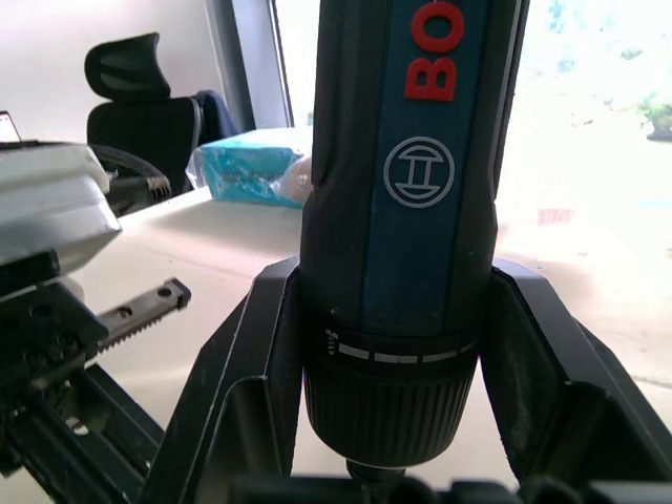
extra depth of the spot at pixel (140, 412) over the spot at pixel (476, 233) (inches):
3
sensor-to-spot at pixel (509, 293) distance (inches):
3
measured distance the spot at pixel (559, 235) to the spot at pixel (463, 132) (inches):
14
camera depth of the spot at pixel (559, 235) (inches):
15
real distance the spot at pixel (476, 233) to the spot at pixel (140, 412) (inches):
5
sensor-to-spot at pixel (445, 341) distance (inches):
3
